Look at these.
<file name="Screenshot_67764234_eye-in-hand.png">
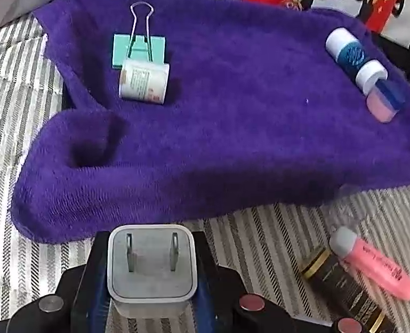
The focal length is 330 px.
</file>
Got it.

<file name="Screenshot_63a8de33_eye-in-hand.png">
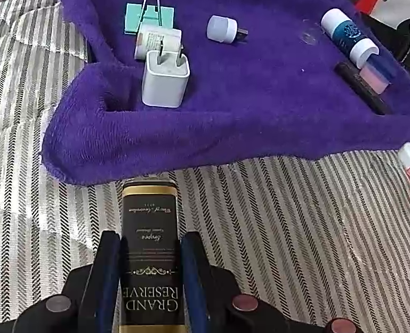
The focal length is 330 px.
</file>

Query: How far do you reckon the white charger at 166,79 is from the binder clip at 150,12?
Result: Roughly 9.7 centimeters.
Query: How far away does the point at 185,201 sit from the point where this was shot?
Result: Somewhere near 18.5 centimeters.
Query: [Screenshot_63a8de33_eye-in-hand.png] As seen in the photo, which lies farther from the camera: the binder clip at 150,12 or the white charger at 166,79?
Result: The binder clip is further away.
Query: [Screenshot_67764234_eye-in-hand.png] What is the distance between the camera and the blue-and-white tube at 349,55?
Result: I'd say 31.1 centimeters.
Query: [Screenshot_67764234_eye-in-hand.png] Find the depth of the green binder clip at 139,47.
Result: Its depth is about 24.2 centimeters.
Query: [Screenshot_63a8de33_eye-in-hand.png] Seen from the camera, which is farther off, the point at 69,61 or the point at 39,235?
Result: The point at 69,61, by depth.
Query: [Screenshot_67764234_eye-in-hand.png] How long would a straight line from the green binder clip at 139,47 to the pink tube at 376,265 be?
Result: Approximately 23.2 centimeters.
